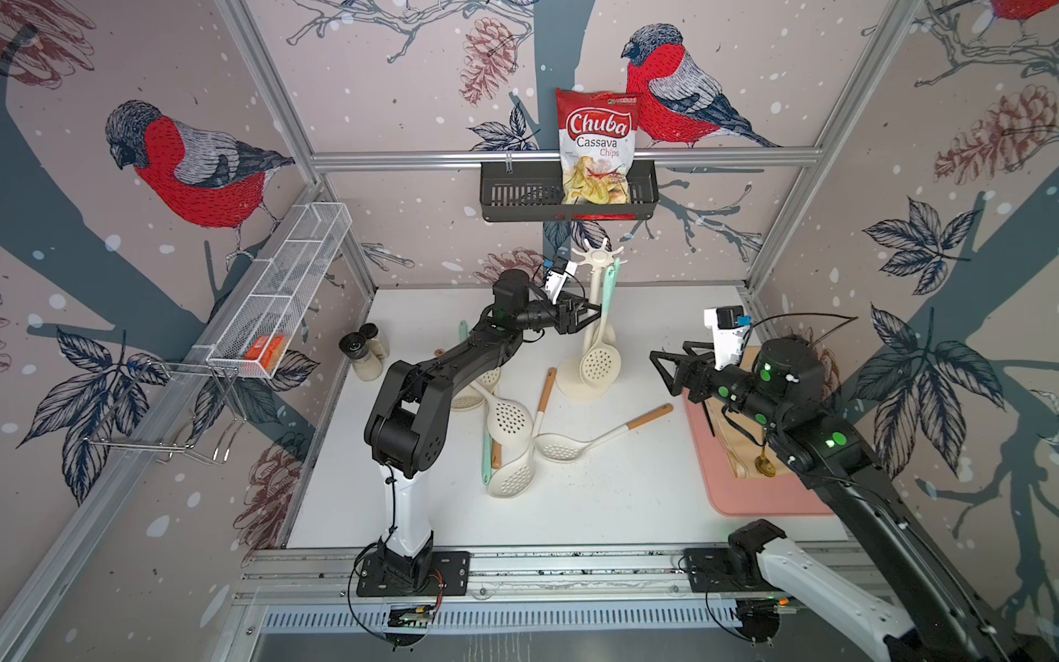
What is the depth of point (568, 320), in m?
0.77
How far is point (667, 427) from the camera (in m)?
0.94
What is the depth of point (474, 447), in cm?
91.0
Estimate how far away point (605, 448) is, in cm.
91.1
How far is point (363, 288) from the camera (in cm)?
124.0
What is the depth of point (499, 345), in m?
0.70
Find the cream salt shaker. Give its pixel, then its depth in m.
(369, 329), 1.002 m
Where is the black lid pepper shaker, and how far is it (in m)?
(353, 345), 0.954 m
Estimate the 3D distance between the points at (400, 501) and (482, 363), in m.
0.23
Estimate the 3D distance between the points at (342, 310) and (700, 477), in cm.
100.8
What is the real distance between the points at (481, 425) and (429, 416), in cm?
43.7
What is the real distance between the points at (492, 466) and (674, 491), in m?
0.39
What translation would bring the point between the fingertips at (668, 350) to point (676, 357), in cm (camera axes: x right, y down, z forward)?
-1.4, 0.5, -8.2
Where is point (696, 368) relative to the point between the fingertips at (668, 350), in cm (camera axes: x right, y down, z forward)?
1.0, 1.9, -10.1
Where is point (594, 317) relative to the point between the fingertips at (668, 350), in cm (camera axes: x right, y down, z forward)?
-10.9, -5.6, 11.6
